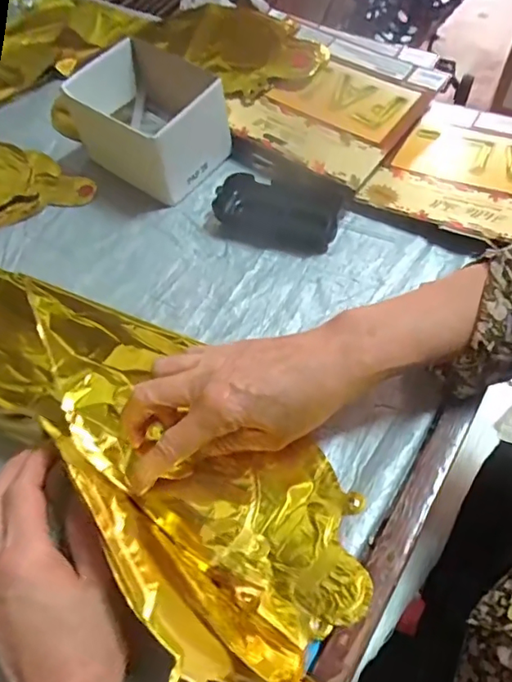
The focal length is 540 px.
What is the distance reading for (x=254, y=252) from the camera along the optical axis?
47.4 cm

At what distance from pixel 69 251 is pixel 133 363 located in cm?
14.8

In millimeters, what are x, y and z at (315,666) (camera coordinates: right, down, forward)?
(33, 179, 290)

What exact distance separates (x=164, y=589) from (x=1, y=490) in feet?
0.398

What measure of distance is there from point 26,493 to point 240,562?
0.134m

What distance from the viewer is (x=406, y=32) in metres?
0.975

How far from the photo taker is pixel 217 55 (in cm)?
56.4

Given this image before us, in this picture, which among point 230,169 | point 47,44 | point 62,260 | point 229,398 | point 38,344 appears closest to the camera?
point 229,398

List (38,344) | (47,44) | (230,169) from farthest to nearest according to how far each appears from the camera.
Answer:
1. (47,44)
2. (230,169)
3. (38,344)

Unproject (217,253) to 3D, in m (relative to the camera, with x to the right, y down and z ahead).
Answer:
(-0.034, -0.077, 0.478)

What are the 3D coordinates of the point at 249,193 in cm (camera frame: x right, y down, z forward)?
(-0.5, -13.2, 48.6)

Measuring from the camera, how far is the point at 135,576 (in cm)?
26.1

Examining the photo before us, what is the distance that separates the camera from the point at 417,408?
375 millimetres

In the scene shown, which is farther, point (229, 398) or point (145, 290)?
point (145, 290)

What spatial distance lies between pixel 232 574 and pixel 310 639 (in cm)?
5.9

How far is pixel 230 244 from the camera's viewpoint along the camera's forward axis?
0.480 m

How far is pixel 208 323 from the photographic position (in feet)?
1.439

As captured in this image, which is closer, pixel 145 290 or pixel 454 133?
pixel 145 290

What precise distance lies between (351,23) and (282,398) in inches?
36.19

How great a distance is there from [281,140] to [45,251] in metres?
0.241

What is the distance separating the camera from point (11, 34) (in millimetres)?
671

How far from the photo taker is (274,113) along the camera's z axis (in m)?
0.527
